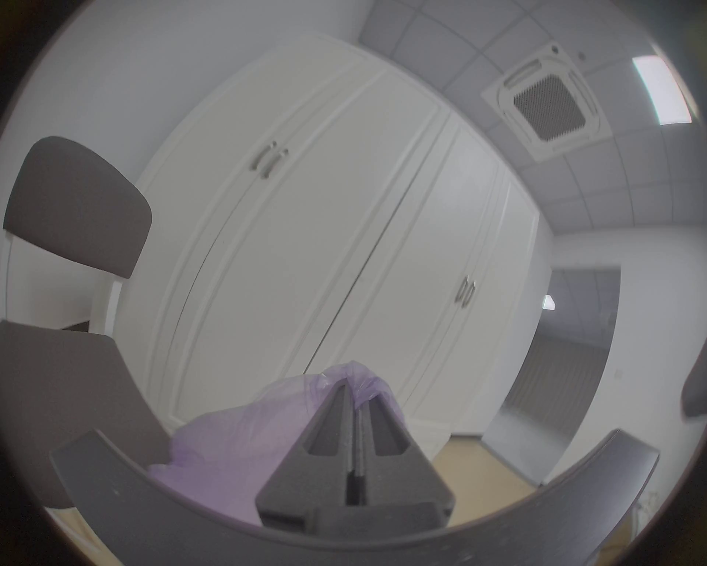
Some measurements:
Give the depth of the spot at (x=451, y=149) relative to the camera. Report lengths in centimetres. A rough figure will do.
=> 62 cm
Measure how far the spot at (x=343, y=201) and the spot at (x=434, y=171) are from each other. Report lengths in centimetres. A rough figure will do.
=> 38 cm
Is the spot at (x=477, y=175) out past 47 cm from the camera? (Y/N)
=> Y
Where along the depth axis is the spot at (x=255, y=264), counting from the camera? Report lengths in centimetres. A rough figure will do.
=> 47 cm
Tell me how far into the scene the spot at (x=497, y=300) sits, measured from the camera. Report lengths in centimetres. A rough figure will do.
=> 72 cm
